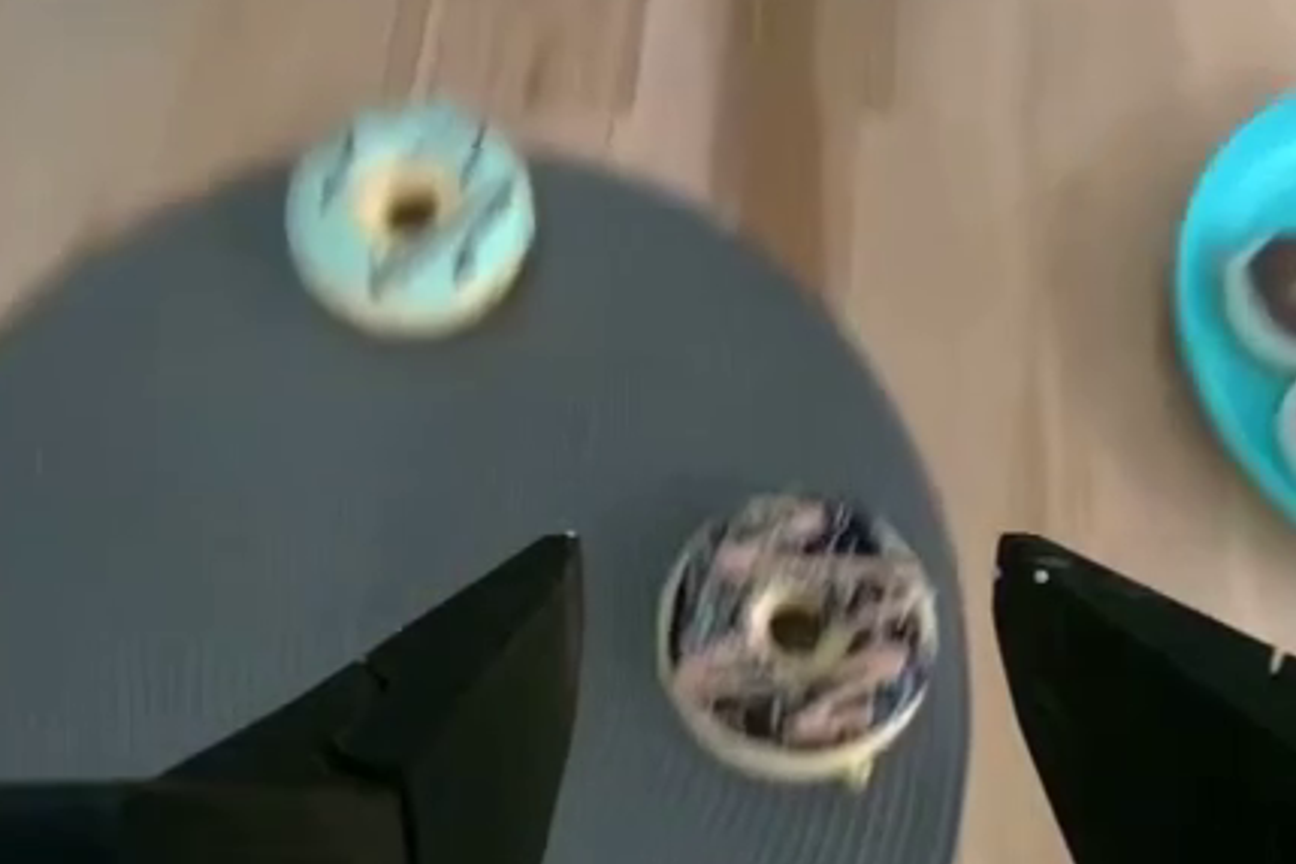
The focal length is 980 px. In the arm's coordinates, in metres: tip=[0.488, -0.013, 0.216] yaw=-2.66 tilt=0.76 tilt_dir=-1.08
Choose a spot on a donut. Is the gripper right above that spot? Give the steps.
Donut: at (796, 608)
Where the gripper would land: (751, 730)
Gap right in the picture ~ 0.014 m
Gap up in the picture ~ 0.036 m
Picture right, in the arm's axes = (cos(yaw), sin(yaw)) = (cos(-2.66), sin(-2.66)) = (-0.886, -0.463)
Picture up, in the arm's axes = (-sin(yaw), cos(yaw)) = (0.463, -0.886)
Move = gap right * picture right + gap up * picture up = 0.014 * (-0.886, -0.463) + 0.036 * (0.463, -0.886) = (0.004, -0.038) m
Target = tip + move = (0.488, -0.013) + (0.004, -0.038) = (0.492, -0.051) m
Length of the move = sqrt(0.004**2 + (-0.038)**2) = 0.038 m
Lined up (within 0.02 m)? 0.038 >= 0.02, so no
